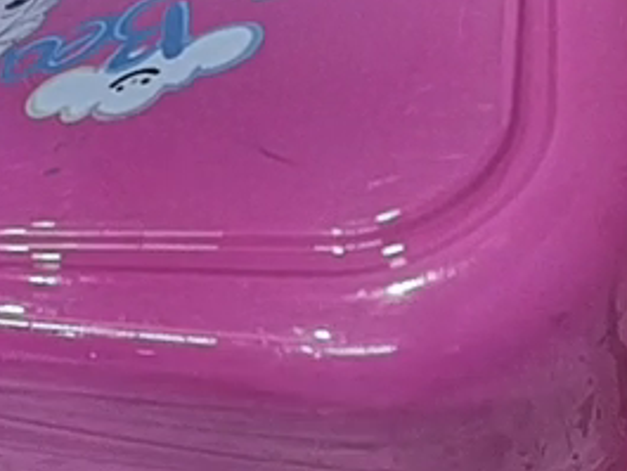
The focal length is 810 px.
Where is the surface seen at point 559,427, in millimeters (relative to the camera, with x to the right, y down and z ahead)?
(47, 36, 146)

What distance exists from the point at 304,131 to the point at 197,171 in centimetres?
2.2

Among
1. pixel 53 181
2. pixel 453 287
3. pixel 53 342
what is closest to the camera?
pixel 453 287

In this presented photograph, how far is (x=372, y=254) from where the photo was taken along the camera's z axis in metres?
0.13

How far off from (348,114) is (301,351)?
0.161 feet

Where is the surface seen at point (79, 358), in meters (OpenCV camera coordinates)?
(-0.044, 0.024, 0.147)

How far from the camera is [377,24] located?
0.561ft

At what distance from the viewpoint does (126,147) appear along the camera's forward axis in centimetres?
16.9

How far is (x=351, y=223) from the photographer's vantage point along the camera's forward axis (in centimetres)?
13.5

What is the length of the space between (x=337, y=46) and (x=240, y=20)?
33 mm

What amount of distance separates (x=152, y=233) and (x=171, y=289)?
0.01m

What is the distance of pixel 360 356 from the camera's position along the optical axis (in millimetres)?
128

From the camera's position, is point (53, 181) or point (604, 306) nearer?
point (604, 306)

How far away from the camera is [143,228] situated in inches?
5.90

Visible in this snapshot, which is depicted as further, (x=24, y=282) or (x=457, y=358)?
(x=24, y=282)

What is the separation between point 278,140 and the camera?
15.5cm

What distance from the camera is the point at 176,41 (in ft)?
0.63

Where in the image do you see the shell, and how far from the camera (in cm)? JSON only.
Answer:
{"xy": [233, 169], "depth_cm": 15.4}
